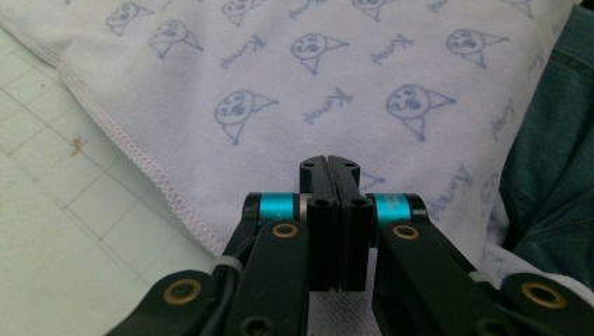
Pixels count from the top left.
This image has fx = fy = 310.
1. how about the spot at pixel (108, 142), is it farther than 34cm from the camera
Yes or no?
no
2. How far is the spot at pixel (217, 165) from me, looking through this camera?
Depth: 11.3cm.
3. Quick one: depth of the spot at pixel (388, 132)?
It's roughly 12.1cm from the lens.
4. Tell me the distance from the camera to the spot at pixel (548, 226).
Maybe 24.4cm.
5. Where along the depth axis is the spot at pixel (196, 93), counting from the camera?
Roughly 14.5cm from the viewpoint.
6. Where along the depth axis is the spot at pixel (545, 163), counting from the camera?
Around 26.6cm.
